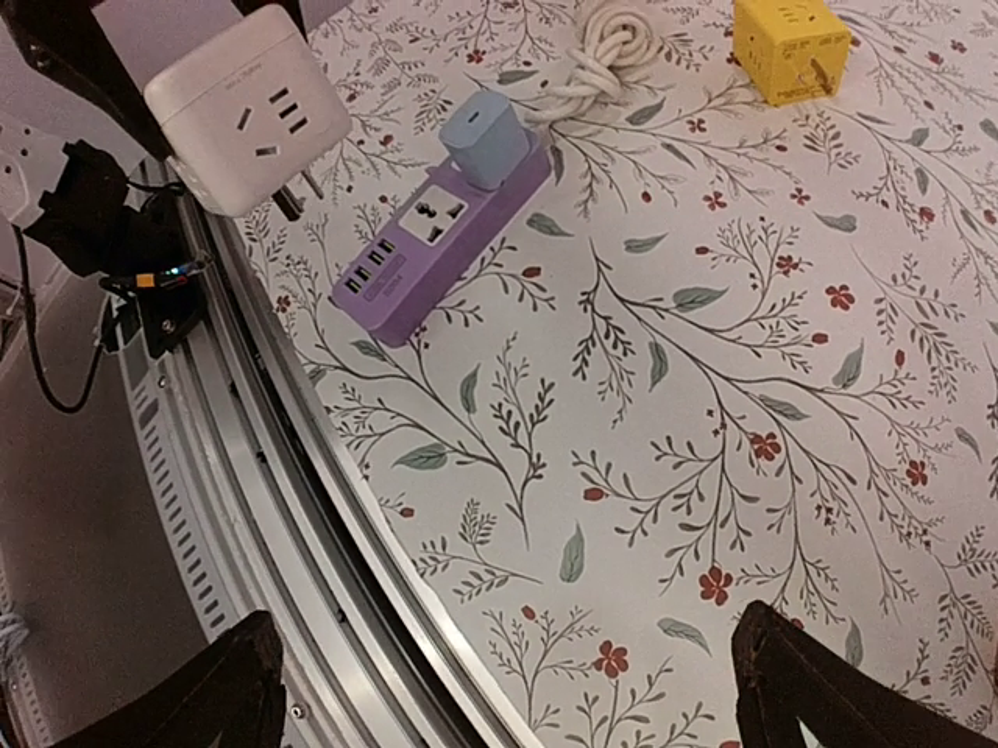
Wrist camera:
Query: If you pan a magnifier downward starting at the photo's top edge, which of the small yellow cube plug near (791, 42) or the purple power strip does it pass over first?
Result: the small yellow cube plug
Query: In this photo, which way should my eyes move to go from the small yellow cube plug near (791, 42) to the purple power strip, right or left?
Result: left
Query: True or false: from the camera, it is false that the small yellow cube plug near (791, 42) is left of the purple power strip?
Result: true
